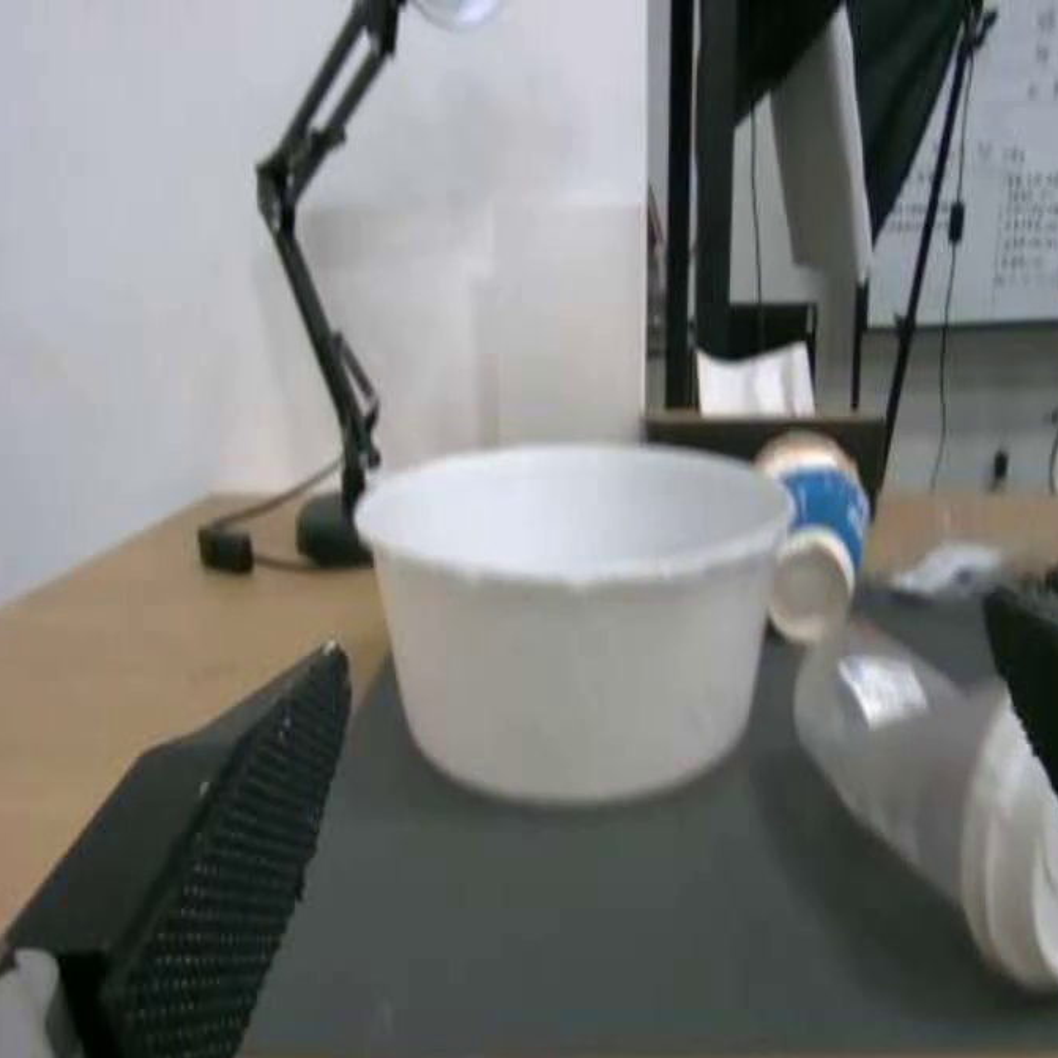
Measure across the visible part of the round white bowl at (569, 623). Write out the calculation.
Physical span ≈ 16.9 cm
Edges: (388, 629), (763, 618)
Span in the image = √((763 − 388)² + (629 − 618)²) = 375 px
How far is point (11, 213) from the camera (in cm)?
76.7
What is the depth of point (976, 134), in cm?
235.0
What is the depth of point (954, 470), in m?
2.81
